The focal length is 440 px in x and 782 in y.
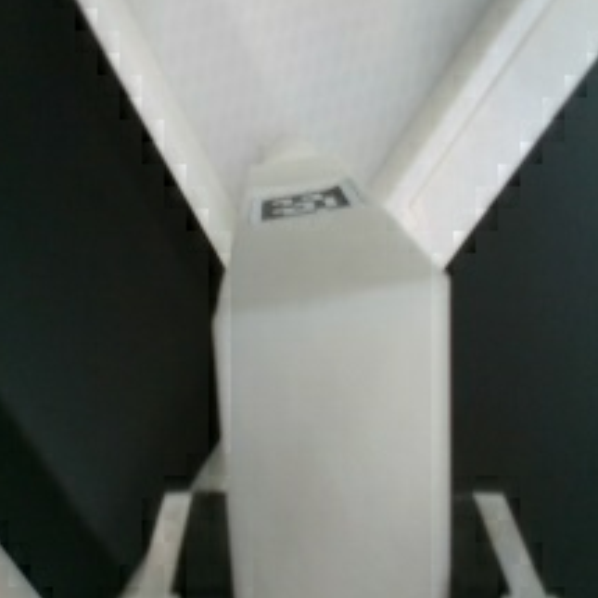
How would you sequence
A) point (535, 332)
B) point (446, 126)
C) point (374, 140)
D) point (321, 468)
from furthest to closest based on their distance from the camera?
point (535, 332)
point (374, 140)
point (446, 126)
point (321, 468)

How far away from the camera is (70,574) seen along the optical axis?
21.8cm

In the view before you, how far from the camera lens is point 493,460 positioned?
22.3cm

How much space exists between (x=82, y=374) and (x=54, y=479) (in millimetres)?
34

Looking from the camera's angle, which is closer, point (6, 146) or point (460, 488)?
point (6, 146)

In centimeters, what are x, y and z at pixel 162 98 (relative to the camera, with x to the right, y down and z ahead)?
(-5.1, -4.2, 16.3)

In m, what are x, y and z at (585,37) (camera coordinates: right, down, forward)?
(0.105, -0.054, 0.161)

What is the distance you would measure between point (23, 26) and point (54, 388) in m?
0.09

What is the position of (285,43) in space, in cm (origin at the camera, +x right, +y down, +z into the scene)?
(-0.6, -5.8, 17.8)

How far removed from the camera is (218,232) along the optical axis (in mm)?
163

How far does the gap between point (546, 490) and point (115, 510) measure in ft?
0.71

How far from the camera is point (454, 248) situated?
0.562 feet

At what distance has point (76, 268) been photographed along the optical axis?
192 millimetres

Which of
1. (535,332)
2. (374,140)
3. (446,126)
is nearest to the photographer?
(446,126)

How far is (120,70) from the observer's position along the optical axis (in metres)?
0.15

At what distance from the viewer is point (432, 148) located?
0.16m

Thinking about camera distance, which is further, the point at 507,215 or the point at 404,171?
the point at 507,215

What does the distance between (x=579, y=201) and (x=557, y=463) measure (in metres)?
0.08

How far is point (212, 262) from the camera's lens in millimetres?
196

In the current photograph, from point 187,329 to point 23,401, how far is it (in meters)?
0.08

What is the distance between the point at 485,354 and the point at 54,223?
198mm

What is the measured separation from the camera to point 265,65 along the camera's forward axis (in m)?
0.18
